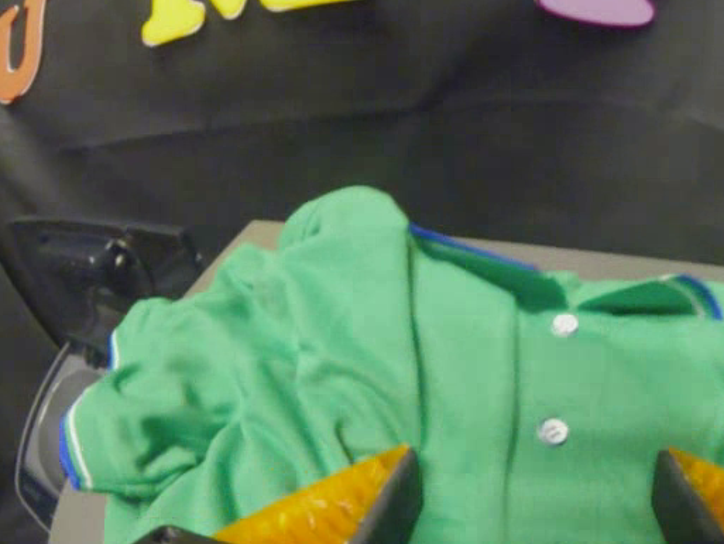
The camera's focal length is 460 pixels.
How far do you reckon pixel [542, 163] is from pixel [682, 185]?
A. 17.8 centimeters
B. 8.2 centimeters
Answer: A
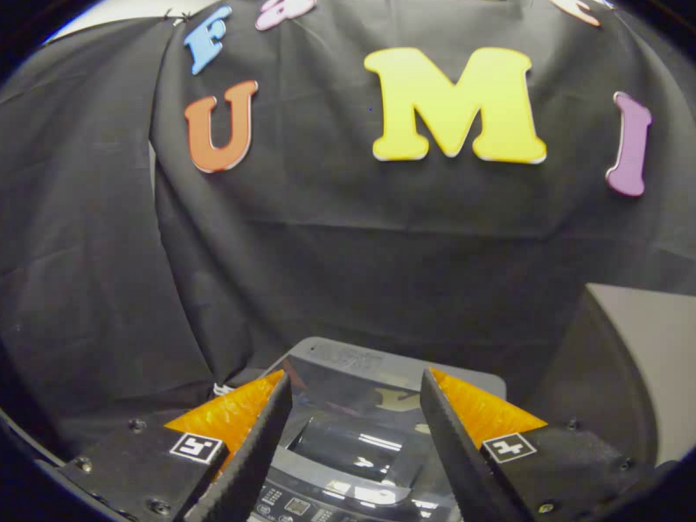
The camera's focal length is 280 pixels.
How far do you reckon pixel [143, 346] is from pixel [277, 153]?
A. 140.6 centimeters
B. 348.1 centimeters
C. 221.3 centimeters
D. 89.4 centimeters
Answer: D
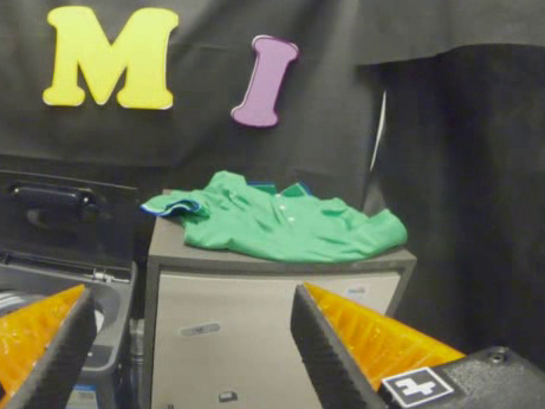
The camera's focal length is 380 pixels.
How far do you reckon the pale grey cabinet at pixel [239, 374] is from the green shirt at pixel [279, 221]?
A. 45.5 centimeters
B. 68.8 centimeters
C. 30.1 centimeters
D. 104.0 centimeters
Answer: C
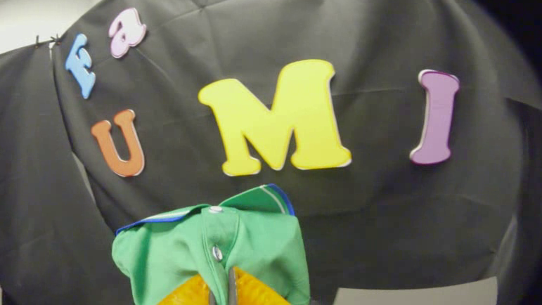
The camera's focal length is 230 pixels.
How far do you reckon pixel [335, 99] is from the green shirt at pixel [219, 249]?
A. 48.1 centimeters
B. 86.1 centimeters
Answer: A
